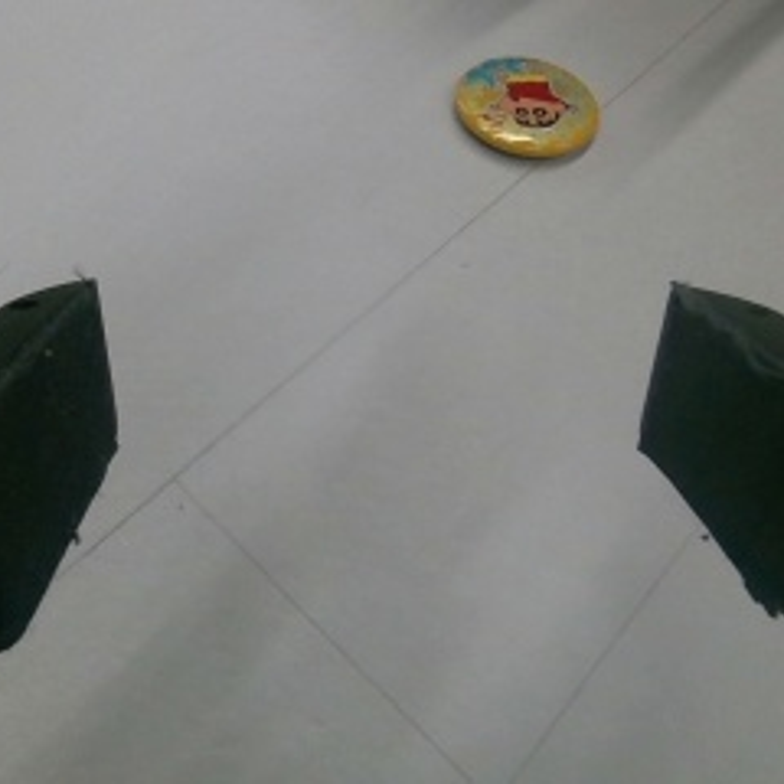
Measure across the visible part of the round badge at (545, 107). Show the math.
Real size ≈ 4.2 cm
Endpoints: (458, 107), (596, 107)
Size in pixels = 596 - 458 = 138 px
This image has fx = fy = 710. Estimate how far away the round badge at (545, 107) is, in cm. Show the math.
Depth = focal length · real size / size in pixels = 710 · 4.2 / 138 = 21.6 cm
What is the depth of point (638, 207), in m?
0.204
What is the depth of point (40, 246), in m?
0.190
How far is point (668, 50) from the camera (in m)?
0.237
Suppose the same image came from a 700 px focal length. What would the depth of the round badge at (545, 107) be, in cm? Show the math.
Depth = focal length · real size / size in pixels = 700 · 4.2 / 138 = 21.3 cm
